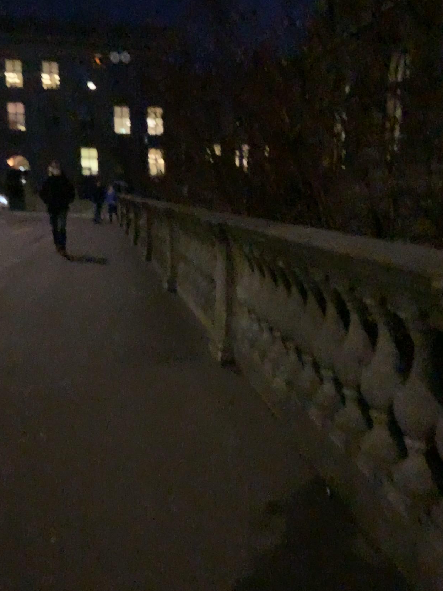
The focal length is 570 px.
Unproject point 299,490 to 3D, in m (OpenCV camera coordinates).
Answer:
(0.34, 0.85, 2.48)

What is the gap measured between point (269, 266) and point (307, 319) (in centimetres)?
57

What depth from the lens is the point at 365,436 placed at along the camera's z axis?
2.32 meters

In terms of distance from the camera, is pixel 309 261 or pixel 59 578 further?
pixel 309 261

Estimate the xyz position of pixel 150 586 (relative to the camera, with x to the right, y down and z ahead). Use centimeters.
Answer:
(-24, 99, 193)

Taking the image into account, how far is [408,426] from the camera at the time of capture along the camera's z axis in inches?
80.2

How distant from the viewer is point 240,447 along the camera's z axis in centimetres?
295

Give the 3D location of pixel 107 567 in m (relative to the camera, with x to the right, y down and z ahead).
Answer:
(-0.41, 0.98, 2.03)

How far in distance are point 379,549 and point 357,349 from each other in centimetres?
77

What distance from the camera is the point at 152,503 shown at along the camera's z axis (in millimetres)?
2450

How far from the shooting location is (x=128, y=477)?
2682 millimetres

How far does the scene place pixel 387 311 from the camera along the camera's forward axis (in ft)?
6.86

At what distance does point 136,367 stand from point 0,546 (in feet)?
7.09

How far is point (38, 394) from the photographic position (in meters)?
3.78

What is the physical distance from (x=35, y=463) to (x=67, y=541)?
724mm

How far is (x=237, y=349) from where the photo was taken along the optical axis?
13.6 ft

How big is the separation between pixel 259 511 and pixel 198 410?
45.2 inches

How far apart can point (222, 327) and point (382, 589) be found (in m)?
2.75

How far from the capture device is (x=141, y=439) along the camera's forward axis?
3.08m
